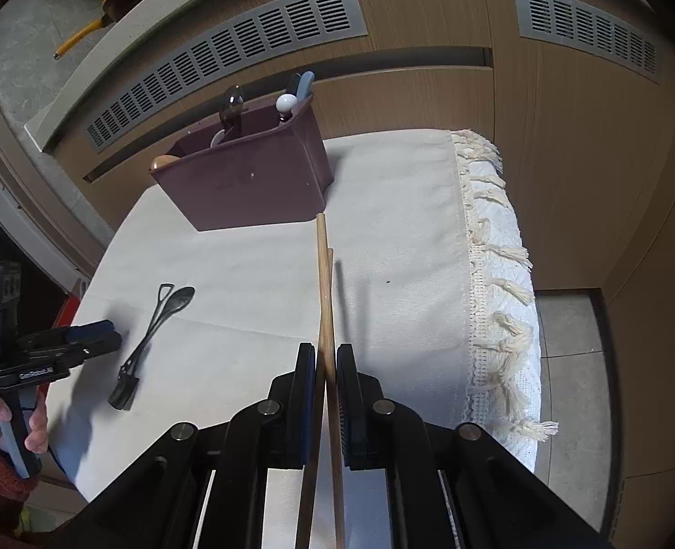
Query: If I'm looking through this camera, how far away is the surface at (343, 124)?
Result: Around 35.7 cm
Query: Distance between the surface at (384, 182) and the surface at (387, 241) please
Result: Around 8.4 cm
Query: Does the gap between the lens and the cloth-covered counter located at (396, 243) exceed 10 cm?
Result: Yes
